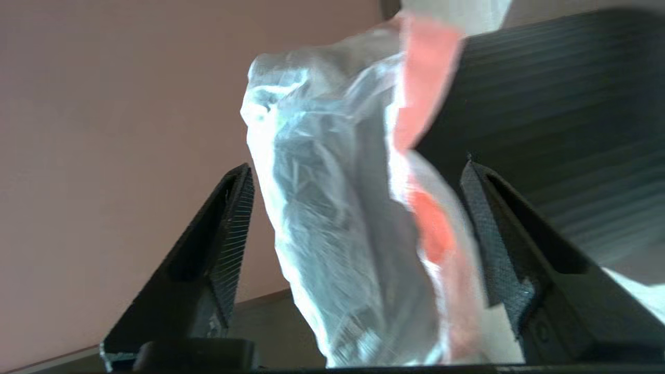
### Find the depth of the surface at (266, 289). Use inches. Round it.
31 in

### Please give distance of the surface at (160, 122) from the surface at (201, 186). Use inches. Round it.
6 in

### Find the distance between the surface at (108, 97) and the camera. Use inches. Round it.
25 in

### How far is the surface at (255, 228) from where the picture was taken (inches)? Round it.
30 in

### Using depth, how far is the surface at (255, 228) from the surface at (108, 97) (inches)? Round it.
15 in

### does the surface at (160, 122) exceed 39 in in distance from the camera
Nope

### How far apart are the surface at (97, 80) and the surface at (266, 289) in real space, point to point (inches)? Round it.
22 in

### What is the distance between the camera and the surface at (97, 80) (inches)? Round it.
25 in

